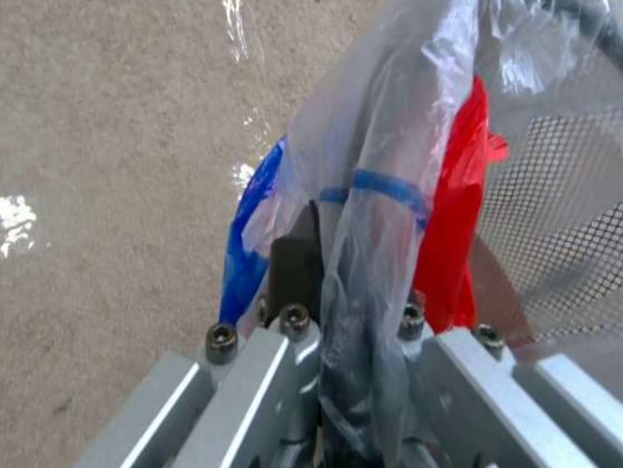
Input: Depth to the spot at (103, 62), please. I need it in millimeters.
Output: Looks like 367 millimeters.
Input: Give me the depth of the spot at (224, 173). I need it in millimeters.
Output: It's roughly 407 millimeters from the lens.
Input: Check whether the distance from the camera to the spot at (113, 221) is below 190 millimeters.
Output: no
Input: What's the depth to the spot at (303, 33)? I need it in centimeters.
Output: 49.1 centimeters.
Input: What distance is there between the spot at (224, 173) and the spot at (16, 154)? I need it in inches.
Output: It's about 7.7 inches.
